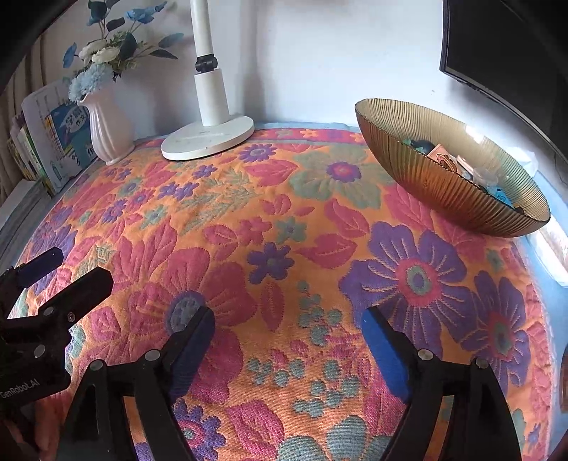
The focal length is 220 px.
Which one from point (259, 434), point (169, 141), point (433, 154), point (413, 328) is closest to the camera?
point (259, 434)

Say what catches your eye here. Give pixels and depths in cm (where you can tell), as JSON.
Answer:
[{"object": "floral cloth", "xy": [277, 220], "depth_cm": 17.9}, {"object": "amber ribbed glass bowl", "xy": [437, 184]}]

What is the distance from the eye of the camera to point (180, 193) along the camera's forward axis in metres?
0.21

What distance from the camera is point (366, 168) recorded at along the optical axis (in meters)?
0.23

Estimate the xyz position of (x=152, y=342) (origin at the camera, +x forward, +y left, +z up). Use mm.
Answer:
(113, 86, -59)

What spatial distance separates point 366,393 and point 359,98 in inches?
16.80

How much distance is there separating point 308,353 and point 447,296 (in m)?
0.11

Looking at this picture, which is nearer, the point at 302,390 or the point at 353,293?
the point at 302,390

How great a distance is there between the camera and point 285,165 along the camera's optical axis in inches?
9.35

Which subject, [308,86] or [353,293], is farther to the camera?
[308,86]

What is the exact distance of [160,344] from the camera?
11.3 centimetres

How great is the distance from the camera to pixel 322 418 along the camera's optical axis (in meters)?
0.09

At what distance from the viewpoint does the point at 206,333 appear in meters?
0.09

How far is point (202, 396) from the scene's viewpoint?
95mm

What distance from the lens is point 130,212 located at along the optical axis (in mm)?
199

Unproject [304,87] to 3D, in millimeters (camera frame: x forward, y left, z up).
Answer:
(314, -33, 298)

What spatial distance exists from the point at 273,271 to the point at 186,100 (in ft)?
1.42

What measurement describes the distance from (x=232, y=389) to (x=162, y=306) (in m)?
0.07
